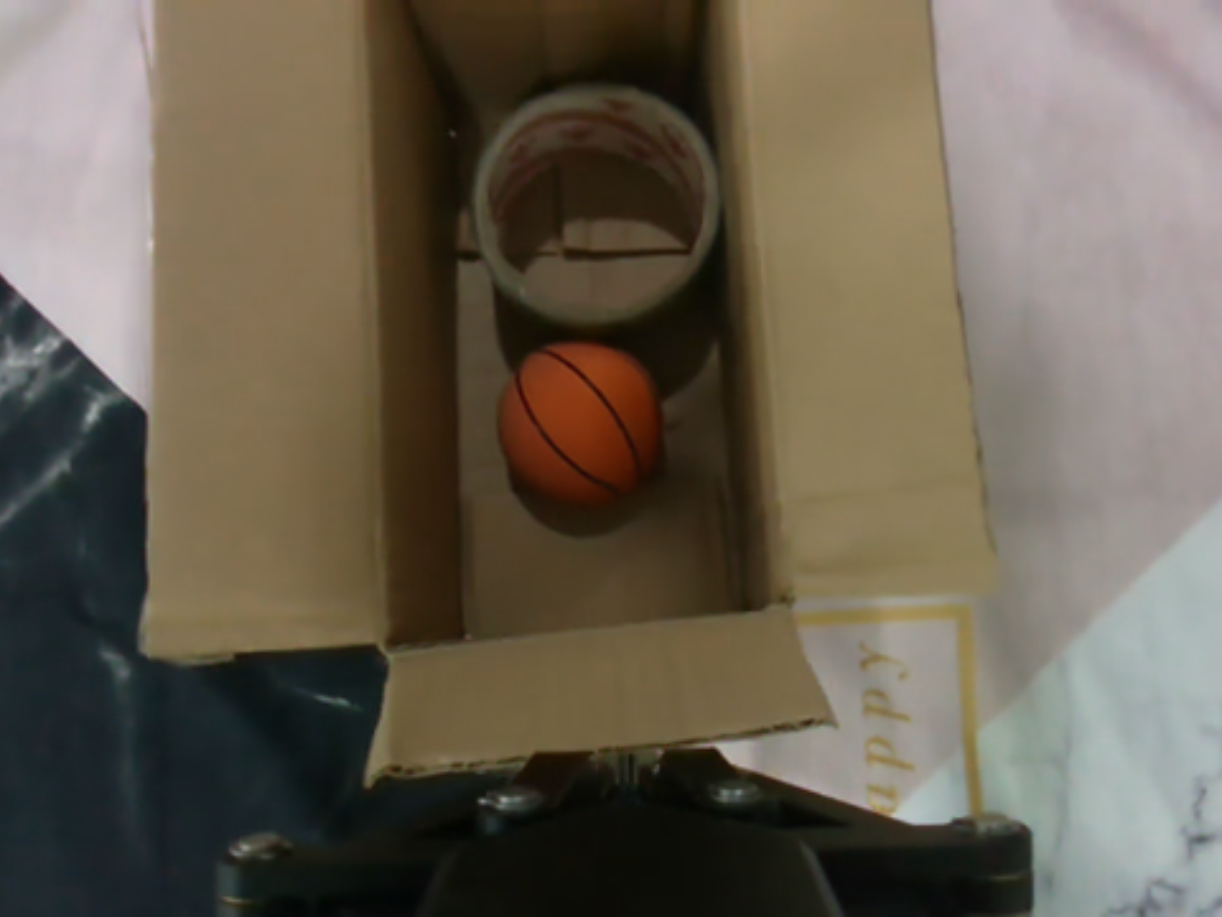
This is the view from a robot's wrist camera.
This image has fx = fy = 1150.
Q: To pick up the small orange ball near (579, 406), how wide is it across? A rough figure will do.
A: 0.06 meters
